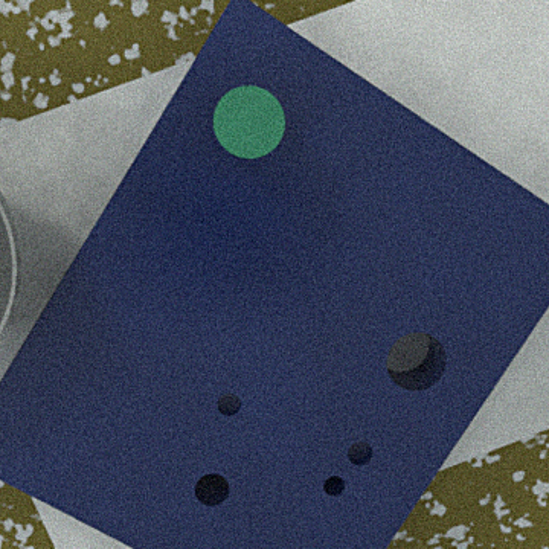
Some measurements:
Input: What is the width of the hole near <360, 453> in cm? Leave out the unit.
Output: 1.1
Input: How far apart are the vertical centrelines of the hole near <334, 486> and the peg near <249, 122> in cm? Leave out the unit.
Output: 15.5
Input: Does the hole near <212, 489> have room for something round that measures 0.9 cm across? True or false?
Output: true
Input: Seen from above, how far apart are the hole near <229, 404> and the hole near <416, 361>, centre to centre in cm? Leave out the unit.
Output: 8.0
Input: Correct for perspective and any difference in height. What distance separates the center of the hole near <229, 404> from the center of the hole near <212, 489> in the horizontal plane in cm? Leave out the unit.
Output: 3.8
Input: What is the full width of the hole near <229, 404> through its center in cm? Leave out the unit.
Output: 1.0
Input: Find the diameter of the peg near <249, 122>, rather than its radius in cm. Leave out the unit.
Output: 2.5
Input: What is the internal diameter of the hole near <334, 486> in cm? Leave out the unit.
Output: 0.9
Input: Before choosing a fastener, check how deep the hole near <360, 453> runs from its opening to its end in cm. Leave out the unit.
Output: 0.6
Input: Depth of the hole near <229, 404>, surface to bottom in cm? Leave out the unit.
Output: 0.5
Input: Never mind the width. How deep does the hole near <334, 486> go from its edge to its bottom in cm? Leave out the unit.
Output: 1.1
